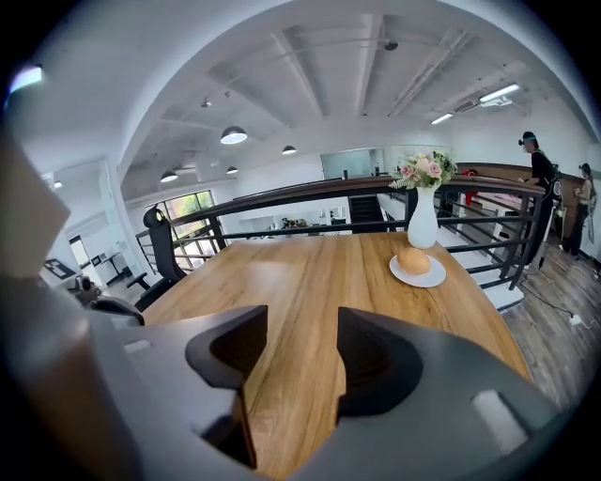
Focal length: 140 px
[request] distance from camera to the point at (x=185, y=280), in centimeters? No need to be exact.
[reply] 48 cm
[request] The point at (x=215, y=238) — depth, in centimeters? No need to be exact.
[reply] 100 cm
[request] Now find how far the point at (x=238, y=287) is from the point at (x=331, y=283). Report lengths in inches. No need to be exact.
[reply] 11 in
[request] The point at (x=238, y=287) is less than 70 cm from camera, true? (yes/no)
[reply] yes
